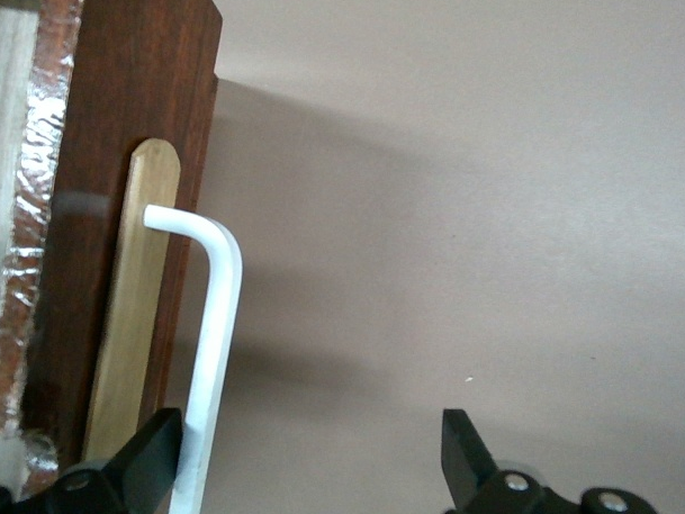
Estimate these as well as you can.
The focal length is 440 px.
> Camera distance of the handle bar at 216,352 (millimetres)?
I'd say 138 millimetres.
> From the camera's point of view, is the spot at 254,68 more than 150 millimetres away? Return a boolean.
true
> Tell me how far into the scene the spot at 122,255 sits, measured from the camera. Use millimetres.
Somewhere near 139 millimetres.
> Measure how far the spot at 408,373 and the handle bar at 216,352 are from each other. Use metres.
Just about 0.172 metres.
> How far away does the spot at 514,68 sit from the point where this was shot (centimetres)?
It's roughly 27.4 centimetres from the lens.
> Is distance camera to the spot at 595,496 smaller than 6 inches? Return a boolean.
true
